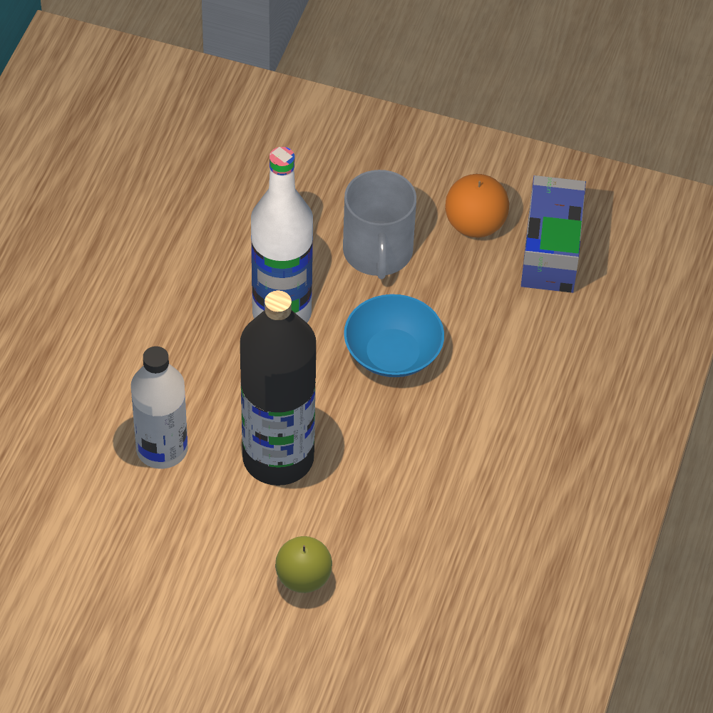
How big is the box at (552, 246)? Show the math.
Physical span ≈ 14.7 cm
Edges: (547, 290), (560, 178)
Apparent span = √((560 - 547)² + (290 - 178)²) = 113 px
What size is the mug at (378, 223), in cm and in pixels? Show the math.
Physical span ≈ 13.6 cm
Edges: (377, 275), (381, 169)
Apparent span = √((381 - 377)² + (275 - 169)²) = 106 px
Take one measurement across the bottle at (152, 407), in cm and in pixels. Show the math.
Physical span ≈ 6.2 cm
Edges: (133, 409), (185, 405)
Apparent span = √((185 - 133)² + (409 - 405)²) = 52 px
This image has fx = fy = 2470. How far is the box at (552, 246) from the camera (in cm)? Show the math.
Distance from the camera = focal length · physical span / apparent span = 2470 · 14.7 / 113 = 321.3 cm
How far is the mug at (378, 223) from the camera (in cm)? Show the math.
Distance from the camera = focal length · physical span / apparent span = 2470 · 13.6 / 106 = 316.9 cm
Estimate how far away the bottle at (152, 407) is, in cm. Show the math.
Distance from the camera = focal length · physical span / apparent span = 2470 · 6.2 / 52 = 294.5 cm
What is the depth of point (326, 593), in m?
2.912
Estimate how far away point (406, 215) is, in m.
3.123
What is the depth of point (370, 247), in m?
3.150
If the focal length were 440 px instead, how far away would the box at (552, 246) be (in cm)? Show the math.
Distance from the camera = focal length · physical span / apparent span = 440 · 14.7 / 113 = 57.2 cm
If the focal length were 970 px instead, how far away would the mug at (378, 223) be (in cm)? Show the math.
Distance from the camera = focal length · physical span / apparent span = 970 · 13.6 / 106 = 124.5 cm
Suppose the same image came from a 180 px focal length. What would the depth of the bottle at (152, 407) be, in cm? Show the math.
Distance from the camera = focal length · physical span / apparent span = 180 · 6.2 / 52 = 21.5 cm
